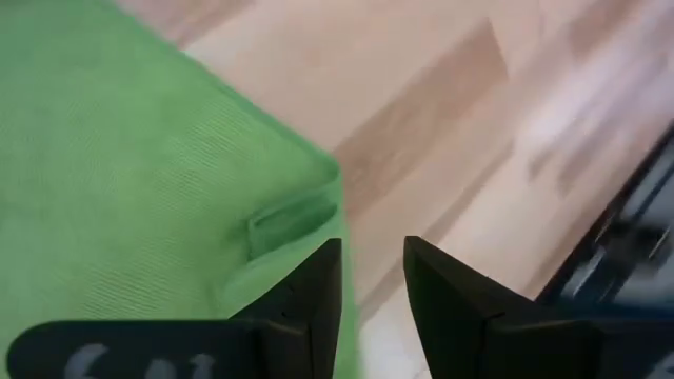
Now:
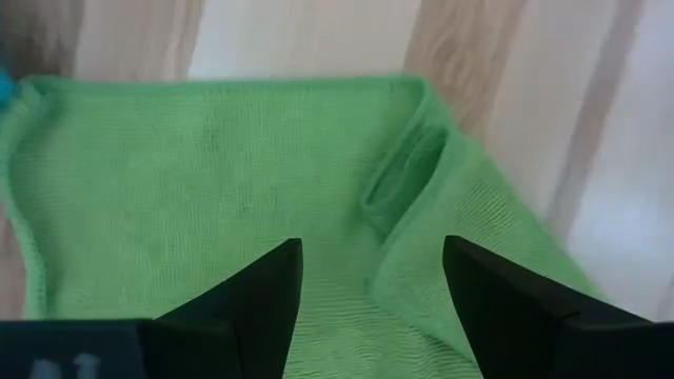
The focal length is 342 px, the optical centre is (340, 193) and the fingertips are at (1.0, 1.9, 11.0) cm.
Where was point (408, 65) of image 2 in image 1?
[335, 154]
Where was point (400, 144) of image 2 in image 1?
[300, 200]
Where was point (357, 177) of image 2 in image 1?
[256, 206]
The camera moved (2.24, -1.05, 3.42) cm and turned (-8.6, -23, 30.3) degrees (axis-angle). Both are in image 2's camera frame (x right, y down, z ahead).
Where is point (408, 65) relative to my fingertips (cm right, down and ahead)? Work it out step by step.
Match in image 1: (335, 154)
Lens distortion: small
Corrected for the turn = (335, 154) rotated by (8.6, 23, -30.3) degrees = (438, 69)
Shift in x = 438 − 408 = 30 px
Pixels from centre = 438 − 340 = 98 px
Depth = (focal length × move right − pixels from centre × move ahead) ÷ shift = (342 × 2.24 − 98 × 3.42) ÷ 30 = (766.08 − 335.16) ÷ 30 = 430.92 ÷ 30 = 14.4 cm
Right of the camera = (x − centre x) × depth ÷ focal length = (408 − 340) × 14.4 ÷ 342 = 2.9 cm
Down from the camera = (y − centre y) × depth ÷ focal length = (65 − 193) × 14.4 ÷ 342 = -5.4 cm
Offset = (right, down, depth) − fingertips = (2.9, -5.4, 14.4) − (1.0, 1.9, 11.0) = (1.9, -7.3, 3.4) cm
Would the fingertips close on that exact spot? no
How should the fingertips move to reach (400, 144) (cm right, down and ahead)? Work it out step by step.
Match in image 1: (300, 200)
Lens distortion: small
Corrected for the turn = (300, 200) rotated by (8.6, 23, -30.3) degrees = (430, 133)
Shift in x = 430 − 400 = 30 px
Pixels from centre = 430 − 340 = 90 px
Depth = (focal length × move right − pixels from centre × move ahead) ÷ shift = (342 × 2.24 − 90 × 3.42) ÷ 30 = (766.08 − 307.8) ÷ 30 = 458.28 ÷ 30 = 15.3 cm
Right of the camera = (x − centre x) × depth ÷ focal length = (400 − 340) × 15.3 ÷ 342 = 2.7 cm
Down from the camera = (y − centre y) × depth ÷ focal length = (144 − 193) × 15.3 ÷ 342 = -2.2 cm
Offset = (right, down, depth) − fingertips = (2.7, -2.2, 15.3) − (1.0, 1.9, 11.0) = (1.7, -4.1, 4.3) cm
Would the fingertips close on that exact spot? no
